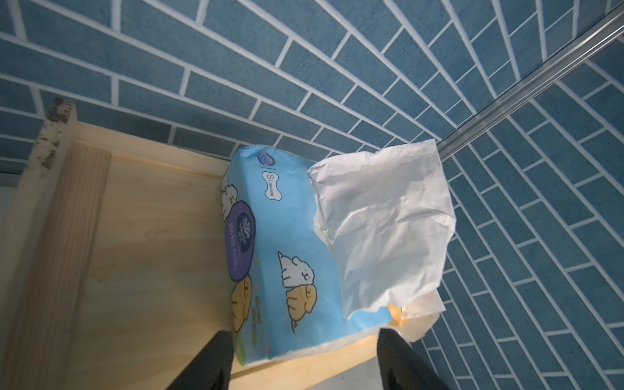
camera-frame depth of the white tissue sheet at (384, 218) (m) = 0.15
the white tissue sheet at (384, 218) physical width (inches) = 4
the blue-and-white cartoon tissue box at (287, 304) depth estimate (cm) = 12
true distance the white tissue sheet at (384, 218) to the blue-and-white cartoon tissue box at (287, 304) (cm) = 8
